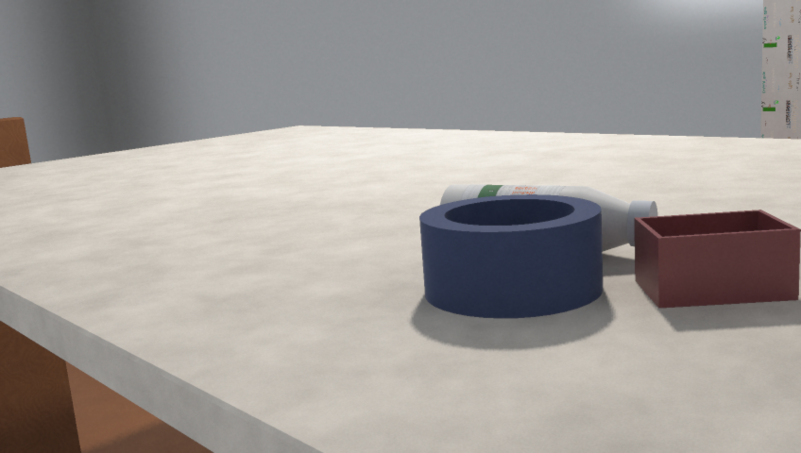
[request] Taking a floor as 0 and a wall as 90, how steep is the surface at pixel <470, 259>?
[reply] 90 degrees
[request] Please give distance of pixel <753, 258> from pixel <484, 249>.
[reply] 14.1 centimetres
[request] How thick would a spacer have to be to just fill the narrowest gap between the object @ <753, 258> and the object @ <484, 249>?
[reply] 2.1 centimetres
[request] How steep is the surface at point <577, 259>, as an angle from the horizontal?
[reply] 90 degrees
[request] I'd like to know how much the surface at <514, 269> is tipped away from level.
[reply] 90 degrees
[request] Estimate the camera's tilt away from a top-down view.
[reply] 78 degrees
